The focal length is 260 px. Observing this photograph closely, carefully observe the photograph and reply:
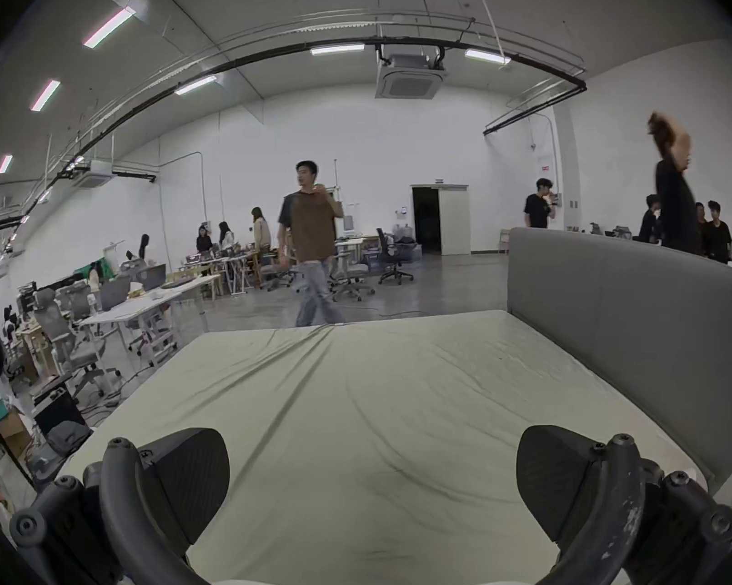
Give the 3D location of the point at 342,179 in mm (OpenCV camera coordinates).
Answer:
(-658, -3051, 6552)

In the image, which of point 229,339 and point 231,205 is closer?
point 229,339

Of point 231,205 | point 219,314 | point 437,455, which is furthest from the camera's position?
point 231,205

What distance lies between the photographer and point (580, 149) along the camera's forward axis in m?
4.724

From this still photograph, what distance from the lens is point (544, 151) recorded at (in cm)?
554.9

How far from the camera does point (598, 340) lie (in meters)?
0.691

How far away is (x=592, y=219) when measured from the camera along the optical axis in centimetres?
492.4

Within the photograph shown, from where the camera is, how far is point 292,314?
3.400m

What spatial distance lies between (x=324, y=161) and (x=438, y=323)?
6451 millimetres

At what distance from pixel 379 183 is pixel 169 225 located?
22.330ft

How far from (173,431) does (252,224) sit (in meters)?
7.134

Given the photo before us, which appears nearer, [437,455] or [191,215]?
[437,455]

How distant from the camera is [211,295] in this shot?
15.628 feet

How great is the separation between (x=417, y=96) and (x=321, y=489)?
4942 millimetres

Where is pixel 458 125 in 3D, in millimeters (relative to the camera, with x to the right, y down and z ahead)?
(2577, -4793, 6046)

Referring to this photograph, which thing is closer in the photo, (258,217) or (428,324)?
(428,324)

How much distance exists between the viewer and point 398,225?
676.0cm

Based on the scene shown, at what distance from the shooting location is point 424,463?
522 mm

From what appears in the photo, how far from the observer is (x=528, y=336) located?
1076 millimetres

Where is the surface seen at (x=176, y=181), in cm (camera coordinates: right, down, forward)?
(-605.9, -360.4, 635.0)

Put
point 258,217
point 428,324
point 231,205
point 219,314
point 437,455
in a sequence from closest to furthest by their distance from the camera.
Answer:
point 437,455 < point 428,324 < point 219,314 < point 258,217 < point 231,205

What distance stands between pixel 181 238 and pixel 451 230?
8.313m

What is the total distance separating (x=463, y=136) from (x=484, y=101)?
1496mm
